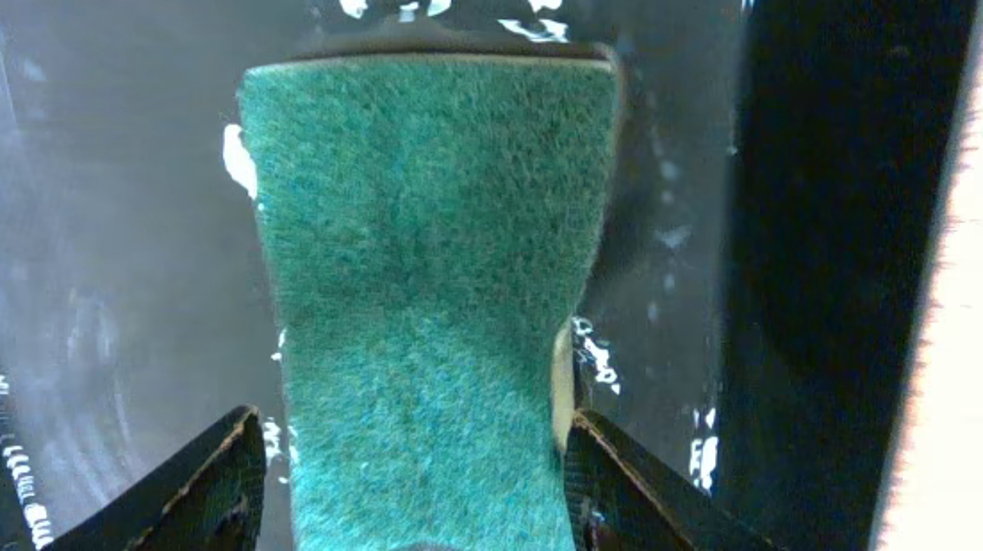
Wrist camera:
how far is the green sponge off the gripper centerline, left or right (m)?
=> right by 0.003 meters
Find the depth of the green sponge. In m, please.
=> about 0.102 meters
